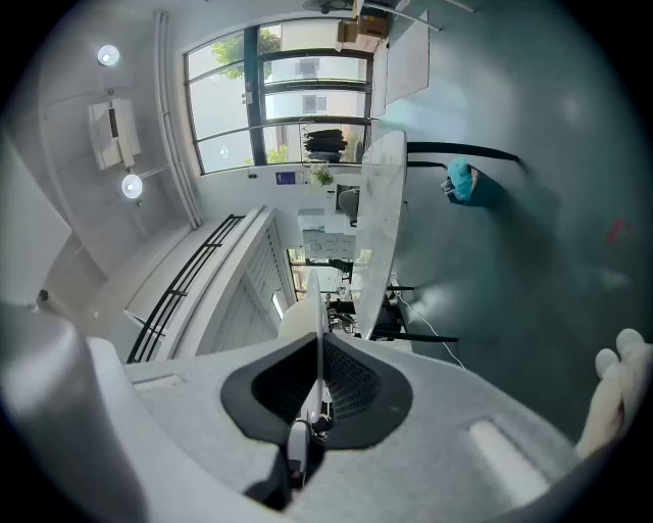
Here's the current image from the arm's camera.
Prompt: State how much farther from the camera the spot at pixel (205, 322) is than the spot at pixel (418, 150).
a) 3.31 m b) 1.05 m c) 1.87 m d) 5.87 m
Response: b)

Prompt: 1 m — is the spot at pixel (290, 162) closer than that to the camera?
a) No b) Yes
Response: a)

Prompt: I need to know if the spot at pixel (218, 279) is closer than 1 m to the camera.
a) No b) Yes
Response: a)

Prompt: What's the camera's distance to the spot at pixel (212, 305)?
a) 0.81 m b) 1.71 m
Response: b)

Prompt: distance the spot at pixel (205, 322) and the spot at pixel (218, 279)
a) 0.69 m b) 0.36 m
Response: a)

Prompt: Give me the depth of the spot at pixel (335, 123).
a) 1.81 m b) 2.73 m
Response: b)

